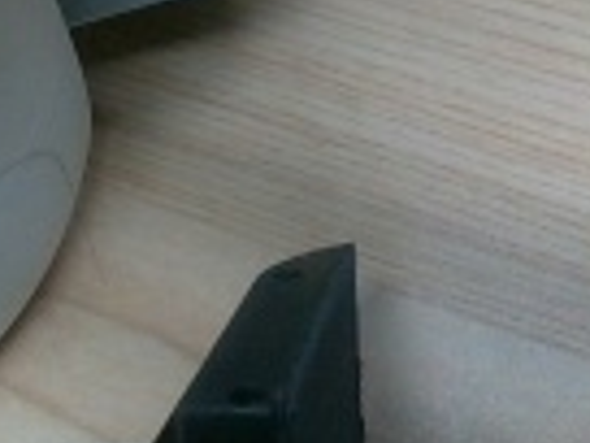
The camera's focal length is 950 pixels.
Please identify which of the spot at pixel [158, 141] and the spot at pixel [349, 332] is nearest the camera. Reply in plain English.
The spot at pixel [349, 332] is the nearer one.

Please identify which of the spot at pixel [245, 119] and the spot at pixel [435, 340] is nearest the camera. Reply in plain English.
The spot at pixel [435, 340] is the nearer one.

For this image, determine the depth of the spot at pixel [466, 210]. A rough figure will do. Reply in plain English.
It's roughly 13 cm from the lens.

